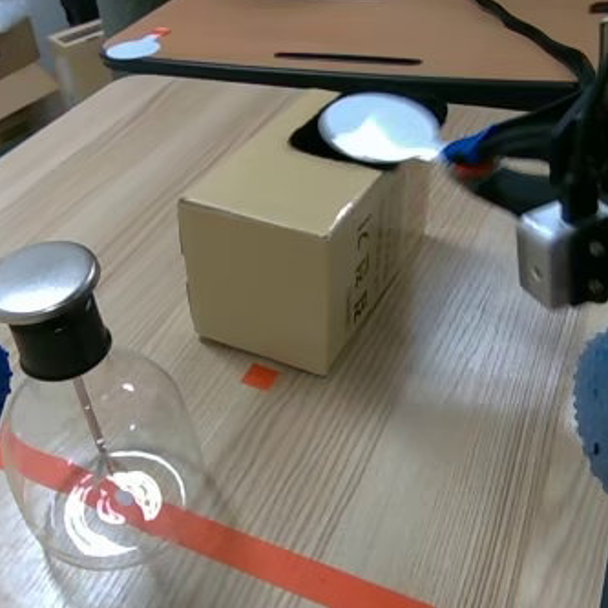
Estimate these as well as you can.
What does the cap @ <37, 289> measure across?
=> 4.0 cm
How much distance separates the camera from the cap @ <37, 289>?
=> 28.2 cm
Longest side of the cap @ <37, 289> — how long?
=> 5.7 cm
